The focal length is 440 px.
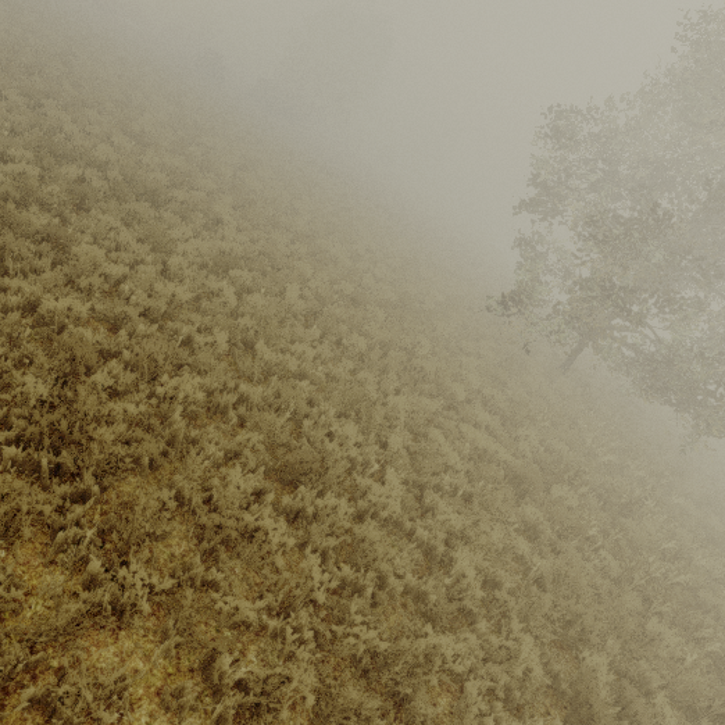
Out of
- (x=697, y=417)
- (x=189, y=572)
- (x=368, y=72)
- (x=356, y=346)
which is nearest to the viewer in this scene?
(x=189, y=572)

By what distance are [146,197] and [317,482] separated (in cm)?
912

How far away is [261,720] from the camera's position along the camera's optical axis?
3855mm

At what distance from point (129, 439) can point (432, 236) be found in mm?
29883

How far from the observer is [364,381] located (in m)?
9.24

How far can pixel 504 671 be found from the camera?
5.70 m

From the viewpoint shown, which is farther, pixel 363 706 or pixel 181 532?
pixel 181 532

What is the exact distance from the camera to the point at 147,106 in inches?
715

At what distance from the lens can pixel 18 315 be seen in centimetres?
558

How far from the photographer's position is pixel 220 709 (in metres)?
3.62

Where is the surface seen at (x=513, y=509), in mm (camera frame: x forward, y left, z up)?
(8726, -2802, -2720)

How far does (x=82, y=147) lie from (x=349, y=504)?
34.5 feet

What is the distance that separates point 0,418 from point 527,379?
14.3 m

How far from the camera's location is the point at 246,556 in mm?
5034

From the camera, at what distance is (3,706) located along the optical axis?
3.15 metres

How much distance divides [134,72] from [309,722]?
2988cm

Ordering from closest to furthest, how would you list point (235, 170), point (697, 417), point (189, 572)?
point (189, 572) → point (697, 417) → point (235, 170)

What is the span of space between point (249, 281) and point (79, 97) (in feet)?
35.2

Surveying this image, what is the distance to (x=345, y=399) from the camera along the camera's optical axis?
822cm

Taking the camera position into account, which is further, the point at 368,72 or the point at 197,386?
the point at 368,72

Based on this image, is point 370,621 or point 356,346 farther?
point 356,346

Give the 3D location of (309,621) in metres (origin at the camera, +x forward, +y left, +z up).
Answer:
(4.74, 0.57, -2.66)
